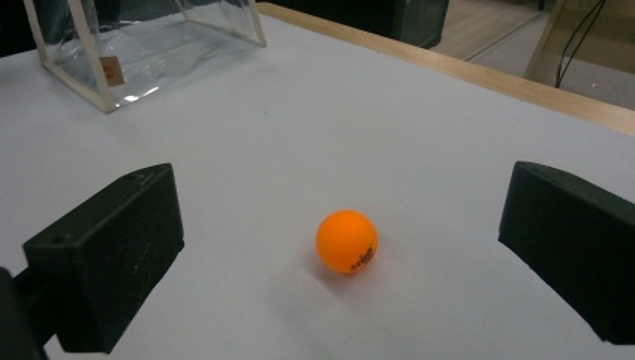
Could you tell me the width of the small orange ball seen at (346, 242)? 0.039 meters
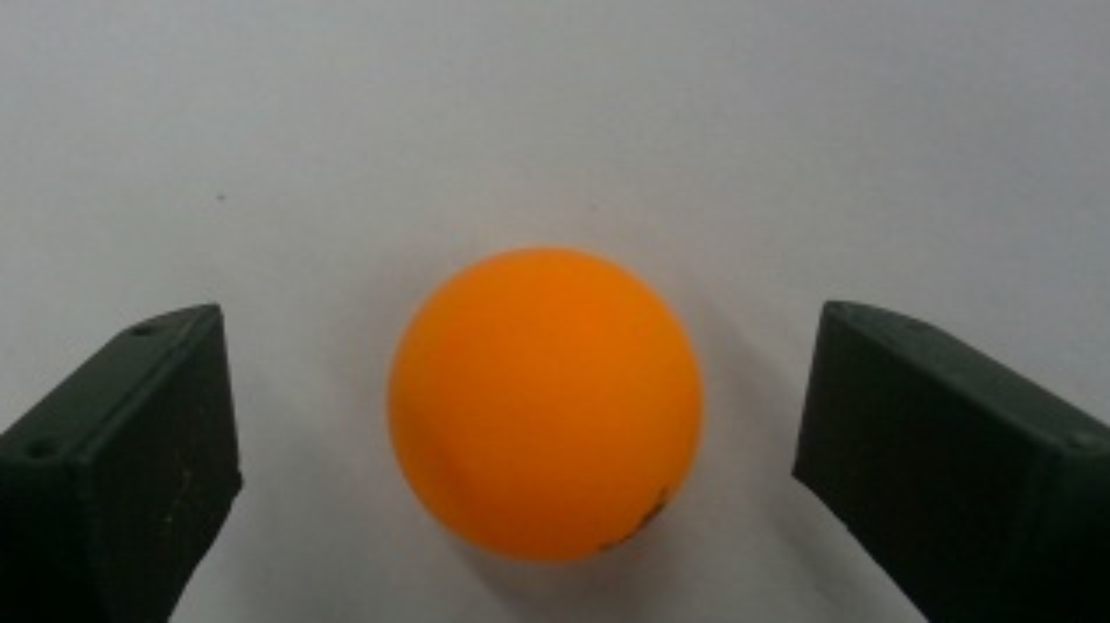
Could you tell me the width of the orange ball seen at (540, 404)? 0.038 meters
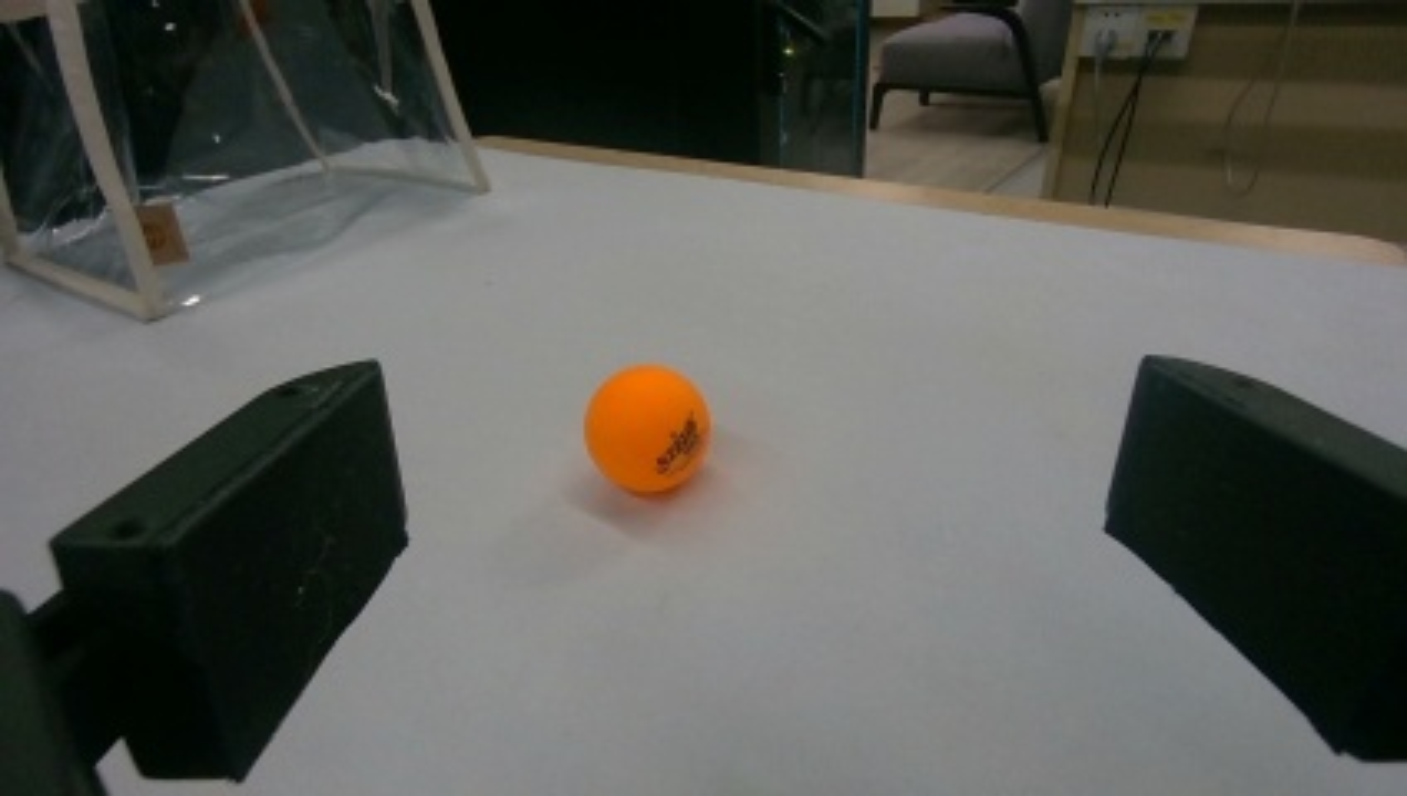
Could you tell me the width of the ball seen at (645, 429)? 0.039 meters
